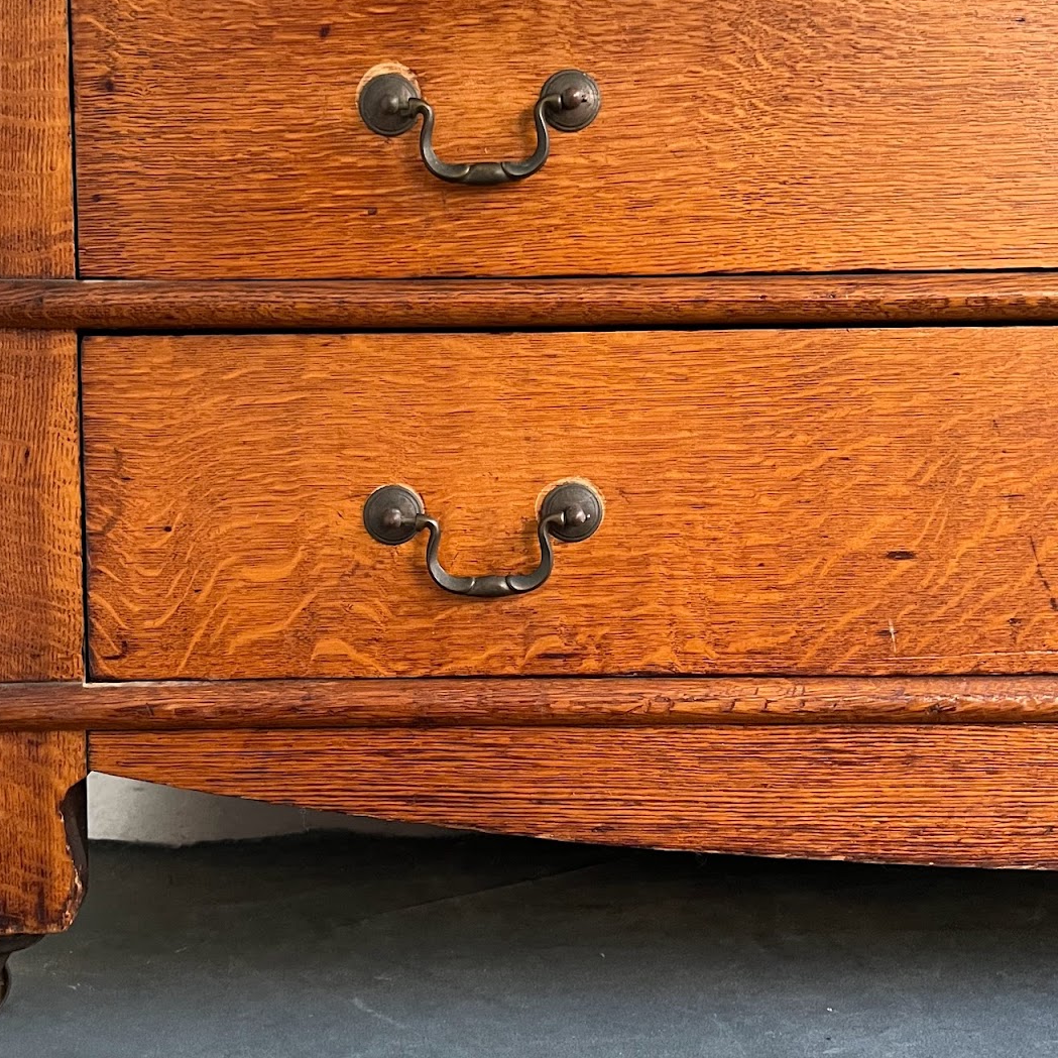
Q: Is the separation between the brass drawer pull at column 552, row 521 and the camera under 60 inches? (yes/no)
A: yes
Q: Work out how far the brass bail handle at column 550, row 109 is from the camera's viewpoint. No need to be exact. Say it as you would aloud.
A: thirty-four inches
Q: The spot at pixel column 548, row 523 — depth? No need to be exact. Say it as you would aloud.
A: thirty-four inches
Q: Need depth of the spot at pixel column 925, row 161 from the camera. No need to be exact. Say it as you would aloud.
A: thirty-four inches
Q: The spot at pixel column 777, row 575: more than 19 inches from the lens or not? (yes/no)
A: yes
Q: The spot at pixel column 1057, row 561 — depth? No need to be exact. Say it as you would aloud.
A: thirty-five inches
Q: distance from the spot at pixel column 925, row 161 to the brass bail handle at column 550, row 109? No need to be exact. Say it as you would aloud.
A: seven inches
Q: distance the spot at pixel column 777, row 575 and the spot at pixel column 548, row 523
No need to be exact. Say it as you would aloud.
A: four inches
